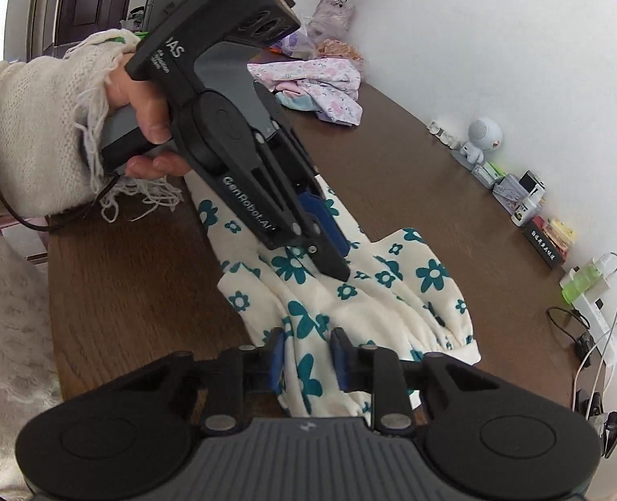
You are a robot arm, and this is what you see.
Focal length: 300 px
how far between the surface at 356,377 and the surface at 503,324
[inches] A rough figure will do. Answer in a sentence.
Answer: I get 11 inches.
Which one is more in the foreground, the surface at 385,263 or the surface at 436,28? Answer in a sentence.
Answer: The surface at 385,263 is nearer.
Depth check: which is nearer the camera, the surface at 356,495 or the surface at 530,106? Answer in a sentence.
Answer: It's the surface at 356,495.
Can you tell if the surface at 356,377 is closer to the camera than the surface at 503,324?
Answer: yes
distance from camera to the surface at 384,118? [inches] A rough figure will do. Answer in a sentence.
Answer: Its depth is about 24 inches.
